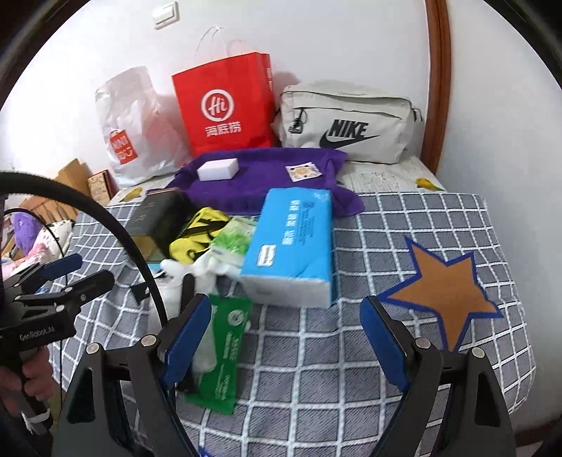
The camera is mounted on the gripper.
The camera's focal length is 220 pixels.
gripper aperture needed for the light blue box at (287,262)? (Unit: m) It measures about 0.085 meters.
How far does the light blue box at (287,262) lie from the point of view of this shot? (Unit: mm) Close to 206 millimeters.
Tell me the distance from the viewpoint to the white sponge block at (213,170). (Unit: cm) Its depth is about 43.8 centimeters.
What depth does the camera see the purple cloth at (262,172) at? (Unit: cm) The camera is 46.0 centimeters from the purple cloth at (262,172).
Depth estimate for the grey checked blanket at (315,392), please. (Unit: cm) Somewhere near 15.7 centimeters.
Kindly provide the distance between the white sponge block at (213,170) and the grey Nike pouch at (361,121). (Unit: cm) My estimate is 35.2 centimeters.
